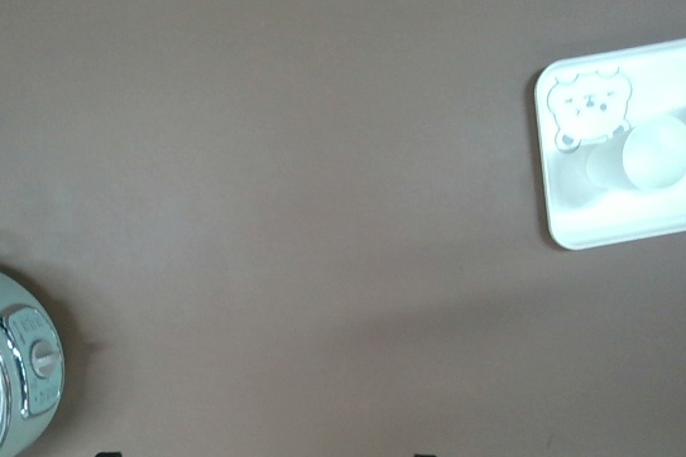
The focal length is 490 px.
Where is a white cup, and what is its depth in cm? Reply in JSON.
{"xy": [652, 157], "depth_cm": 52.6}
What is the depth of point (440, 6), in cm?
56.6
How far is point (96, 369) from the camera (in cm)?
60.6
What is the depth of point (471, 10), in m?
0.568
